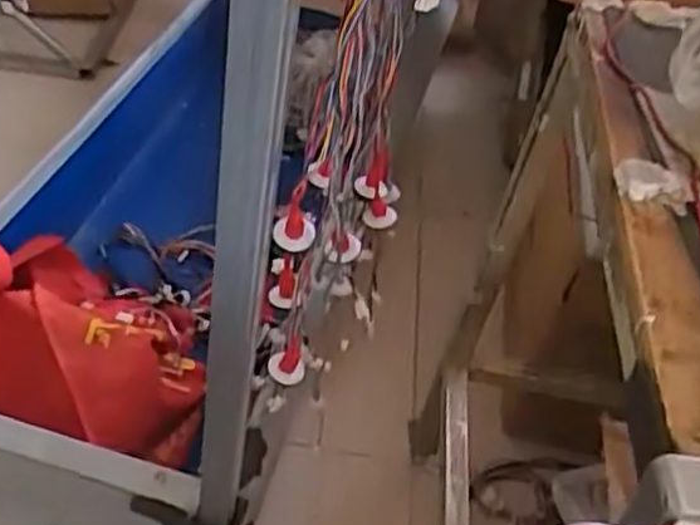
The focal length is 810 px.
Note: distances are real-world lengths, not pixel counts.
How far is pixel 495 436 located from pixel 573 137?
581 millimetres

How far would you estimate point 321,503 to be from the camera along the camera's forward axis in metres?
1.243

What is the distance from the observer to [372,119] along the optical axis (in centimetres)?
86.5

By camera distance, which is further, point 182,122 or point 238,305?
point 182,122

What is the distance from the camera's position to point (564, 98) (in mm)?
804

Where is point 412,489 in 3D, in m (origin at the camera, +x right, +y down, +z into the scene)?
(0.093, 0.342, 1.248)

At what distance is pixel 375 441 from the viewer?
130.2cm

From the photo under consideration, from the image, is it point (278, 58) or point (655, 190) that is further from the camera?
point (655, 190)

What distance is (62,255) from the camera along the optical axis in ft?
3.996

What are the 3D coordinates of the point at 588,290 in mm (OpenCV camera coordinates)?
(328, 39, 1146)

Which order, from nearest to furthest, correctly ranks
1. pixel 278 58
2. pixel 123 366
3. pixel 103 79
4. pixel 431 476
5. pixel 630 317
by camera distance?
pixel 278 58 < pixel 630 317 < pixel 123 366 < pixel 431 476 < pixel 103 79

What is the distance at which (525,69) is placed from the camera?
1815 mm

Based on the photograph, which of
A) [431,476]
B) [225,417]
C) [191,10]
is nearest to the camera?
[225,417]

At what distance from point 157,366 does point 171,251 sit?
368 mm

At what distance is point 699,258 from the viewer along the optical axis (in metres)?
0.538

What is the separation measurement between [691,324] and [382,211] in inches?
19.11

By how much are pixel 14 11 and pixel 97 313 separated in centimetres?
93.1

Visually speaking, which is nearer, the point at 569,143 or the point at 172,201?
the point at 569,143

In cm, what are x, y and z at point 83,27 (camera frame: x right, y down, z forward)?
(-67.6, -59.6, 200.8)

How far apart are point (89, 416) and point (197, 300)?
0.291m

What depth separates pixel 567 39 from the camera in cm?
78.3

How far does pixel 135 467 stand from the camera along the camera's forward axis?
0.818 meters

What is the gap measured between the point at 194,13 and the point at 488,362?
2.655 ft
